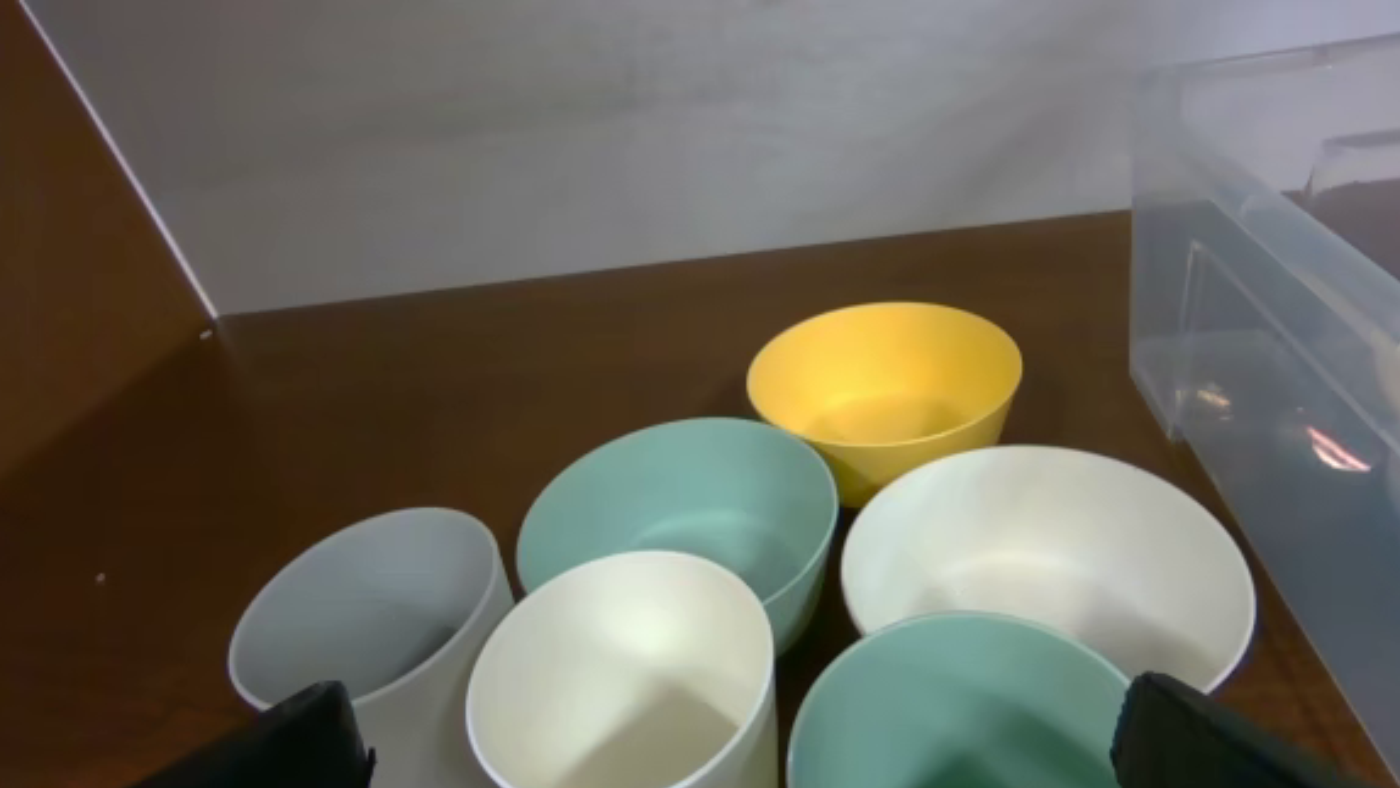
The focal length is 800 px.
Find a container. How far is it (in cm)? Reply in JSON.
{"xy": [1328, 157], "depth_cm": 34.8}
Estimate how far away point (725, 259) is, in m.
0.60
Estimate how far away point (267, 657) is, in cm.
22.2
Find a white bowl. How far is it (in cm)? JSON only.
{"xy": [1030, 533], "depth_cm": 29.5}
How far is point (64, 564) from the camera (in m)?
0.41
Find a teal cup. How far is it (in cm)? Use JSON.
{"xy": [950, 772], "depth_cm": 21.2}
